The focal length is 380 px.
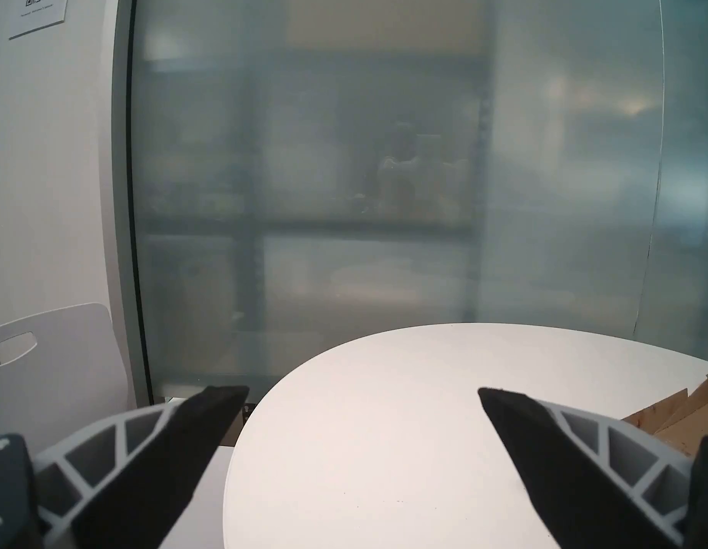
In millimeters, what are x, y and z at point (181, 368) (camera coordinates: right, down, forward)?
(-498, 266, 1039)

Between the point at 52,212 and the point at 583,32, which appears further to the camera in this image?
the point at 52,212

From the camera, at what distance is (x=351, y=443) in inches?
16.63

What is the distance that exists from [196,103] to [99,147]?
26.3 centimetres

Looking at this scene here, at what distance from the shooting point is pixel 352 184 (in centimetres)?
92.3

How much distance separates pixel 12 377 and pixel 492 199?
42.87 inches

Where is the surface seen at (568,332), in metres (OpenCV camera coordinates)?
(0.504, 0.133, 0.833)

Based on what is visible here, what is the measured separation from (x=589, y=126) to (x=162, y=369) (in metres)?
1.318

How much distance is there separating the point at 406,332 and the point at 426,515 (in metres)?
0.515

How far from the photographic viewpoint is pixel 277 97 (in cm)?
89.6

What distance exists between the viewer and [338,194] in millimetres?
929

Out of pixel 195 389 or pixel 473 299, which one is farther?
pixel 195 389

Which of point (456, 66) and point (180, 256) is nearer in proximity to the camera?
point (456, 66)

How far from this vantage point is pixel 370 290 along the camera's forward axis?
3.174 feet

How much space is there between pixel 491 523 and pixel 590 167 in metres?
0.888

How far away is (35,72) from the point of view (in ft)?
2.727

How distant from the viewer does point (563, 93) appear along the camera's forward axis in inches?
33.47

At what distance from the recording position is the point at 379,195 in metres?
0.924

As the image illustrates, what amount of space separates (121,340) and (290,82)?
793 mm

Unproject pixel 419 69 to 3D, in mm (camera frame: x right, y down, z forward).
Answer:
(154, -488, 866)

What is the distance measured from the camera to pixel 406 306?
969mm
